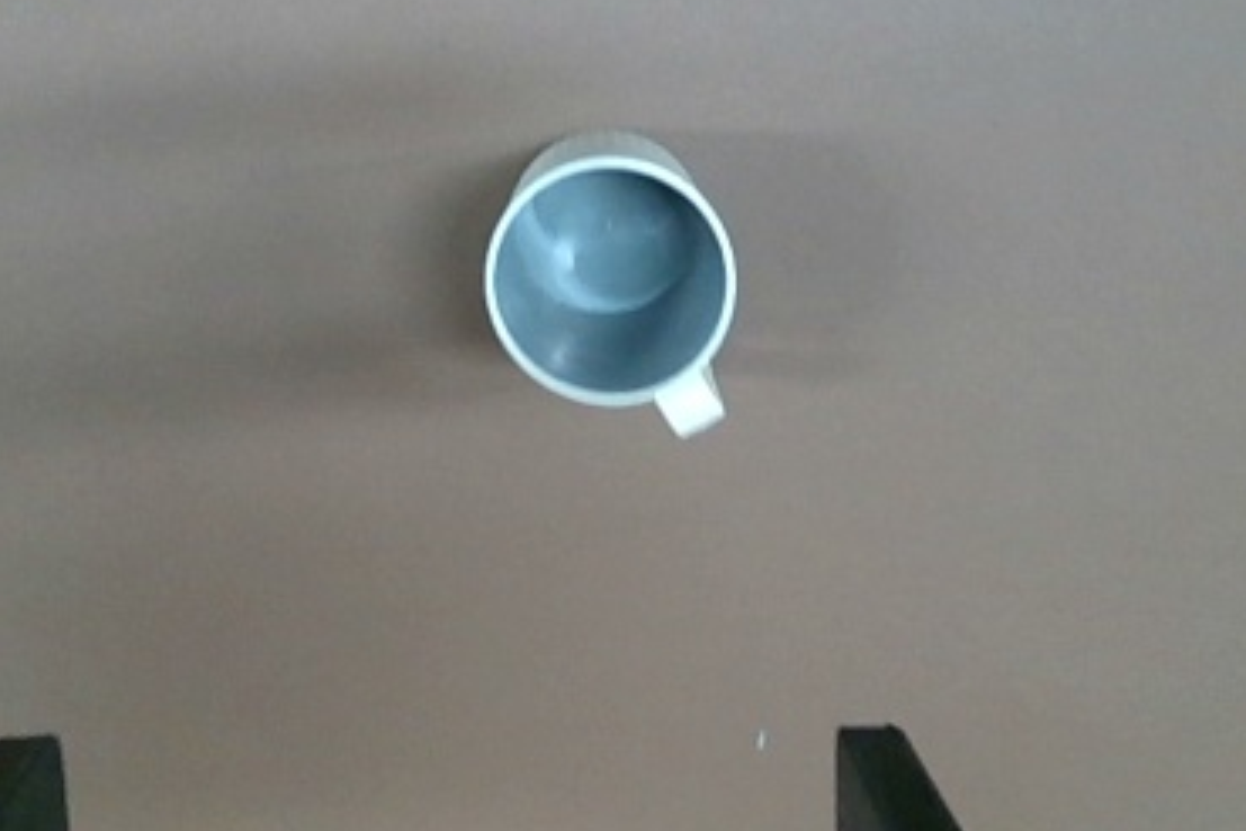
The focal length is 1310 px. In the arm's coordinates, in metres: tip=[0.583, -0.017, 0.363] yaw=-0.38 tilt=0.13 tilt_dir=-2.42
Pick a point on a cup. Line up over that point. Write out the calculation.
Cup: at (612, 261)
Spot straight below the gripper: (556, 221)
Error right in the picture ≈ 0.022 m
Error up in the picture ≈ -0.016 m
Picture right, in the arm's axes = (cos(yaw), sin(yaw)) = (cos(-0.38), sin(-0.38)) = (0.929, -0.371)
Picture up, in the arm's axes = (-sin(yaw), cos(yaw)) = (0.371, 0.929)
Move = error right × picture right + error up × picture up = 0.022 × (0.929, -0.371) + (-0.016) × (0.371, 0.929) = (0.015, -0.023) m
New position = tip + move = (0.583, -0.017) + (0.015, -0.023) = (0.598, -0.040) m
Length of the move = √(0.015² + (-0.023)²) = 0.027 m
Lined up to begin with (within 0.02 m)? 0.027 ≥ 0.02, so no
